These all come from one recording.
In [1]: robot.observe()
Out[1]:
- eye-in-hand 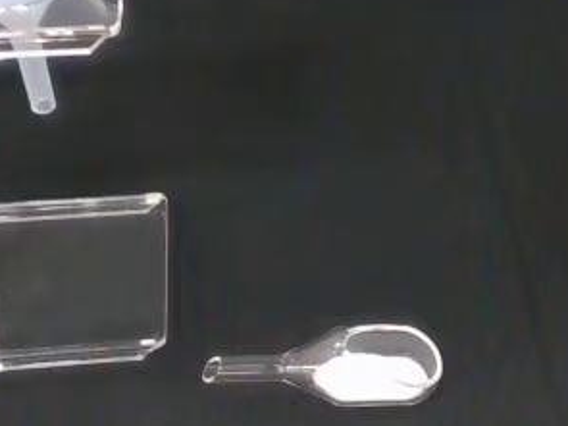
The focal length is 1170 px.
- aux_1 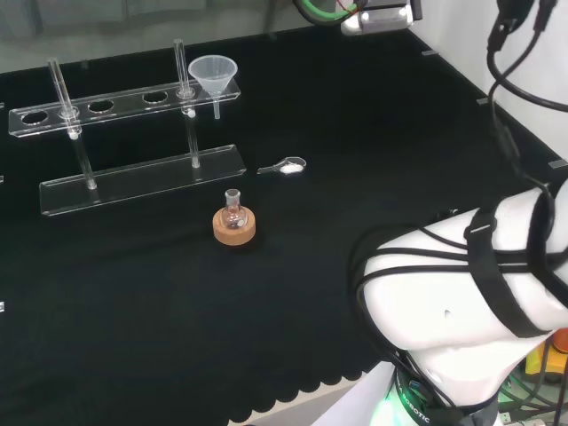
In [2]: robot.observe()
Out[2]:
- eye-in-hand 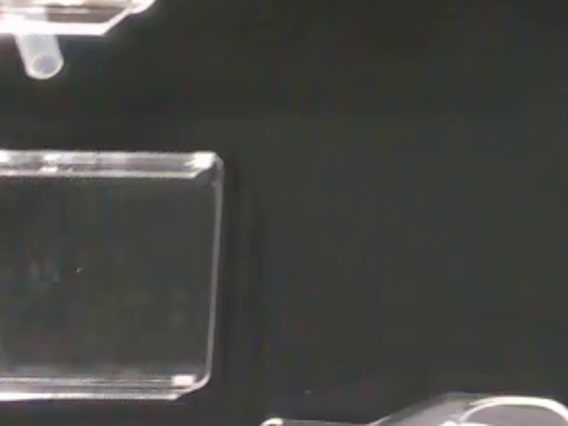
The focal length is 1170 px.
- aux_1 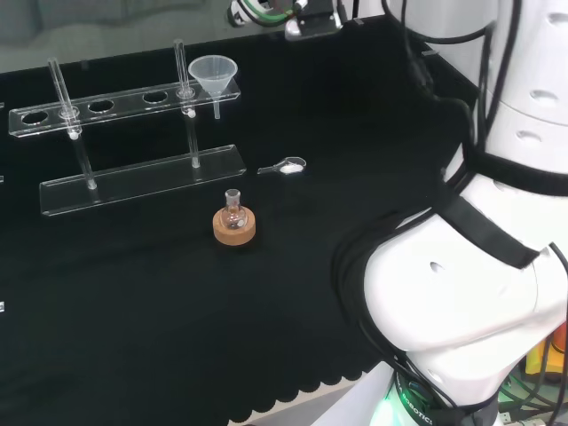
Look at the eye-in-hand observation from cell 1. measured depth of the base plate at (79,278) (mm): 581
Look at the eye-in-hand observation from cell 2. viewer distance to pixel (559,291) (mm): 421
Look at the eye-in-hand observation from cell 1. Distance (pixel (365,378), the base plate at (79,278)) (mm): 150
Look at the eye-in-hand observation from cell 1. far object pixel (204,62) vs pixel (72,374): pixel (204,62)
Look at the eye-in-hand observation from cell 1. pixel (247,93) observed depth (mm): 670
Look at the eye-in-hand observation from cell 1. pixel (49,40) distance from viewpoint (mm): 424
